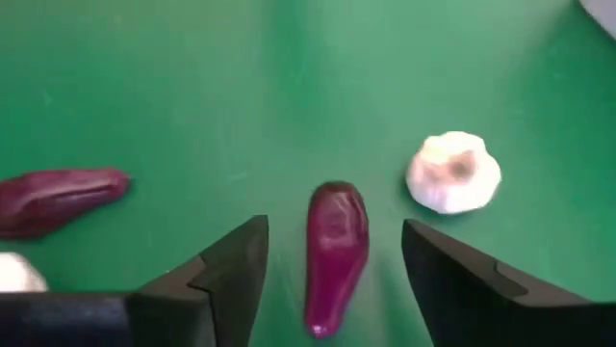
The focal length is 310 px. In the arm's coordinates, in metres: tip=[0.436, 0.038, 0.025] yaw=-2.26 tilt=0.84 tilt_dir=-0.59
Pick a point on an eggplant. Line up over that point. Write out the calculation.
Eggplant: pixel (335, 253)
Spot straight below the gripper: (338, 232)
Gap right in the picture ≈ -0.001 m
Gap up in the picture ≈ -0.006 m
Picture right, in the arm's axes = (cos(yaw), sin(yaw)) = (cos(-2.26), sin(-2.26)) = (-0.636, -0.772)
Picture up, in the arm's axes = (-sin(yaw), cos(yaw)) = (0.772, -0.636)
Move = gap right × picture right + gap up × picture up = -0.001 × (-0.636, -0.772) + (-0.006) × (0.772, -0.636) = (-0.004, 0.005) m
Target = tip + move = (0.436, 0.038) + (-0.004, 0.005) = (0.432, 0.043) m
Length of the move = √((-0.004)² + 0.005²) = 0.006 m
Lined up to begin with (within 0.02 m)? 0.006 < 0.02, so yes
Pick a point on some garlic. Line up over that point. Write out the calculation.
Garlic: pixel (453, 173)
Spot straight below the gripper: (338, 232)
Gap right in the picture ≈ 0.044 m
Gap up in the picture ≈ 0.022 m
Picture right, in the arm's axes = (cos(yaw), sin(yaw)) = (cos(-2.26), sin(-2.26)) = (-0.636, -0.772)
Picture up, in the arm's axes = (-sin(yaw), cos(yaw)) = (0.772, -0.636)
Move = gap right × picture right + gap up × picture up = 0.044 × (-0.636, -0.772) + 0.022 × (0.772, -0.636) = (-0.011, -0.048) m
Target = tip + move = (0.436, 0.038) + (-0.011, -0.048) = (0.425, -0.010) m
Length of the move = √((-0.011)² + (-0.048)²) = 0.049 m
Lined up to begin with (within 0.02 m)? 0.049 ≥ 0.02, so no
